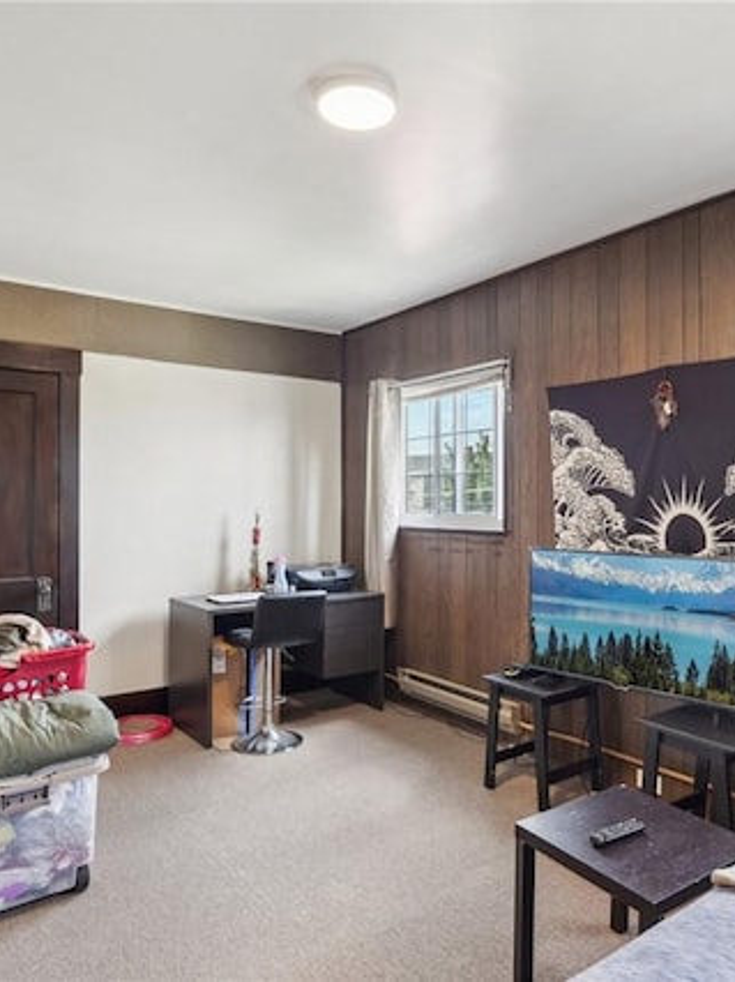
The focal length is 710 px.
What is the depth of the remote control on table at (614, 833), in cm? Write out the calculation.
Opposite edges: (589, 842), (643, 822)
Real size ≈ 15.2 cm
Apparent size = √((643 − 589)² + (842 − 822)²) = 58 px
Distance = focal length × real size ÷ apparent size = 710 × 15.2 ÷ 58 = 186.1 cm
